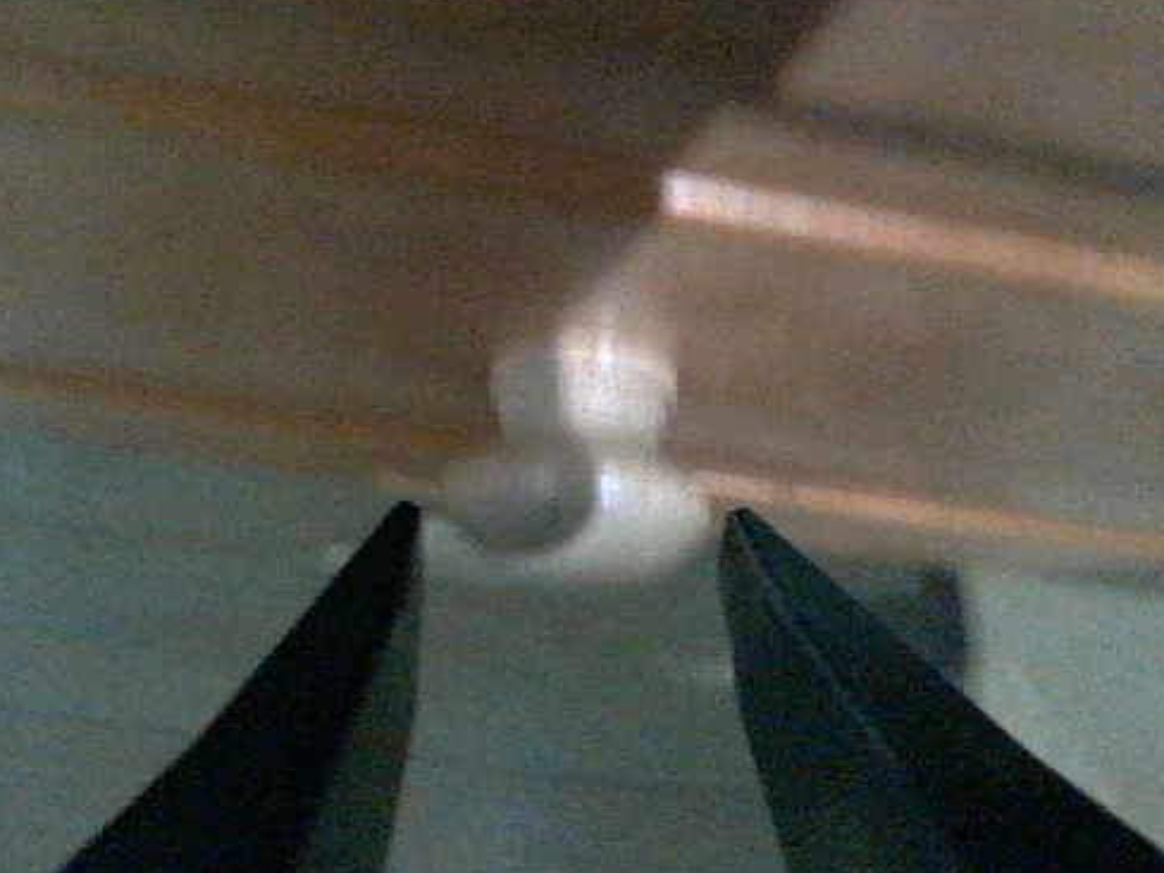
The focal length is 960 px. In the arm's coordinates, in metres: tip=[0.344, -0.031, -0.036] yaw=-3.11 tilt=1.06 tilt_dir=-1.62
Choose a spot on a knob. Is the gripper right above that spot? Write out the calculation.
Knob: at (580, 473)
Spot straight below the gripper: (569, 543)
Offset right in the image ≈ -0.002 m
Offset up in the image ≈ 0.003 m
Image right, in the arm's axes = (cos(yaw), sin(yaw)) = (cos(-3.11), sin(-3.11)) = (-1.000, -0.032)
Image up, in the arm's axes = (-sin(yaw), cos(yaw)) = (0.032, -1.000)
Move = offset right × image right + offset up × image up = -0.002 × (-1.000, -0.032) + 0.003 × (0.032, -1.000) = (0.002, -0.003) m
Target = tip + move = (0.344, -0.031) + (0.002, -0.003) = (0.346, -0.034) m
Length of the move = √(0.002² + (-0.003)²) = 0.004 m
Lined up (within 0.02 m)? 0.004 < 0.02, so yes
